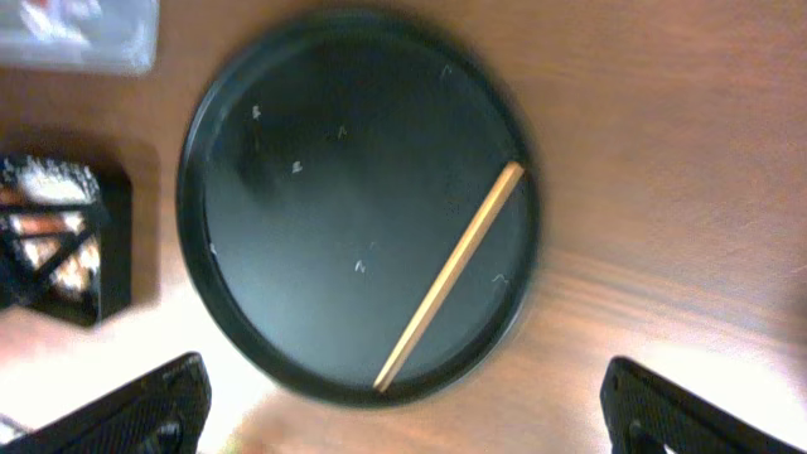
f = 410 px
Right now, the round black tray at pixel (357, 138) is 30.8 cm from the gripper tips.
